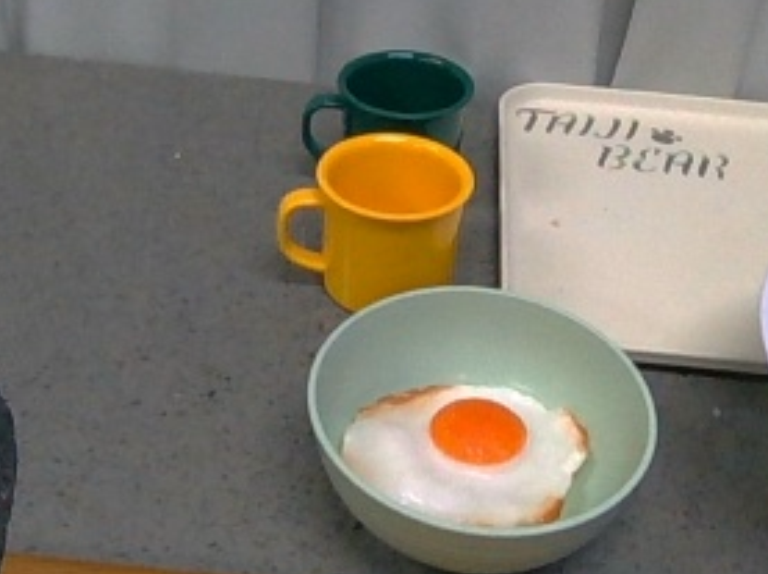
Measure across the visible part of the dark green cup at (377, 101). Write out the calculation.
Physical size ≈ 9.4 cm
Endpoints: (307, 106), (473, 96)
Size in pixels = √((473 - 307)² + (106 - 96)²) = 166 px
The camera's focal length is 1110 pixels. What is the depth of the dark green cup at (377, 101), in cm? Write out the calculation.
Depth = focal length × physical size / size in pixels = 1110 × 9.4 / 166 = 62.9 cm
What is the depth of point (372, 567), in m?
0.424
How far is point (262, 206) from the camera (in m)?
0.636
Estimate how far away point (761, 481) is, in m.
0.477
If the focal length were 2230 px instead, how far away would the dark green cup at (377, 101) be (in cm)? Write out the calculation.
Depth = focal length × physical size / size in pixels = 2230 × 9.4 / 166 = 126.3 cm
